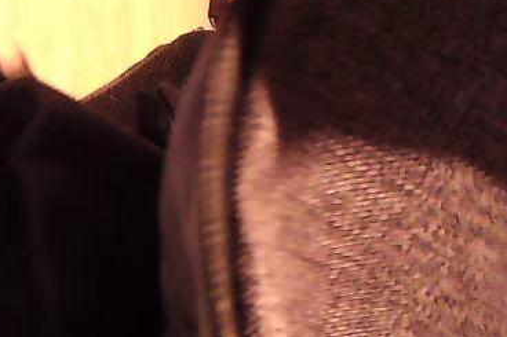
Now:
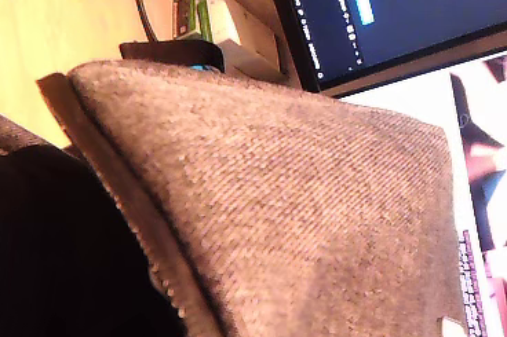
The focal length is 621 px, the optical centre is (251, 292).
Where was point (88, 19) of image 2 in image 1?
out of view
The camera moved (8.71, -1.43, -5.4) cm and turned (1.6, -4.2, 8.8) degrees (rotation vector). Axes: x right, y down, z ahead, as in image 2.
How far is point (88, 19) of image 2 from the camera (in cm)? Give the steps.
Match in image 1: out of view, so can't triangulate
Depth by eye ≈ 54.4 cm
